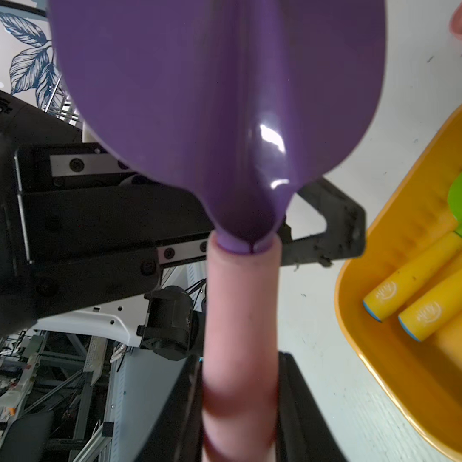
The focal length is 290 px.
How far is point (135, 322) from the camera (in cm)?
39.7
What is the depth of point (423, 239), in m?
0.28
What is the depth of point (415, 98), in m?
0.36
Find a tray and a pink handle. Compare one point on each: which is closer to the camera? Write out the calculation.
Tray: at (437, 375), depth ≈ 23.9 cm
Pink handle: at (239, 370), depth ≈ 7.2 cm
Depths: 7.2 < 23.9
Answer: pink handle
